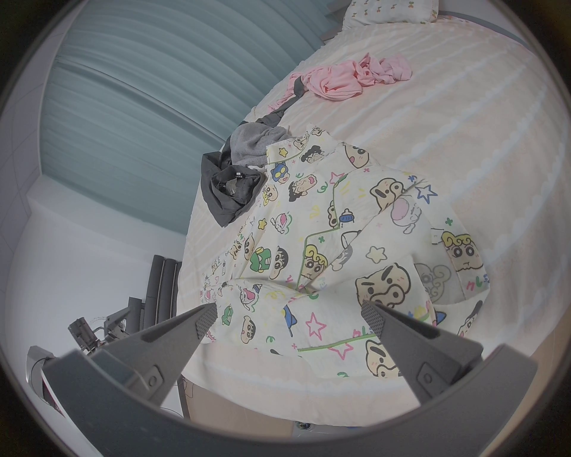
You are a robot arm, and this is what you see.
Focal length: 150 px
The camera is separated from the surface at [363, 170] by 177mm.
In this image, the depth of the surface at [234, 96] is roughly 1028mm.
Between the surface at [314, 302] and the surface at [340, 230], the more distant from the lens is the surface at [340, 230].
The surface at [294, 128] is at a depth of 391mm.
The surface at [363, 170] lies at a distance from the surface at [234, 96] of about 1462mm.
